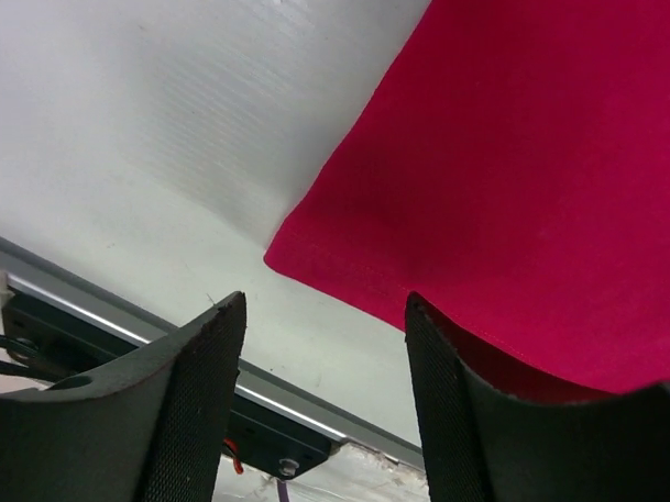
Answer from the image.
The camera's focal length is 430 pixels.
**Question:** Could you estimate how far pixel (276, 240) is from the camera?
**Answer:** 16.0 cm.

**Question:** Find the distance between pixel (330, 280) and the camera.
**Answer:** 16.8 cm.

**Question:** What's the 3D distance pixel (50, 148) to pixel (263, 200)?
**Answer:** 8.4 cm.

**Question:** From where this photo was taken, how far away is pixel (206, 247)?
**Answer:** 17.5 cm.

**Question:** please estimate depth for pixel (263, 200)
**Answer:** 15.1 cm.

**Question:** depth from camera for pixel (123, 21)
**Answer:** 12.0 cm.

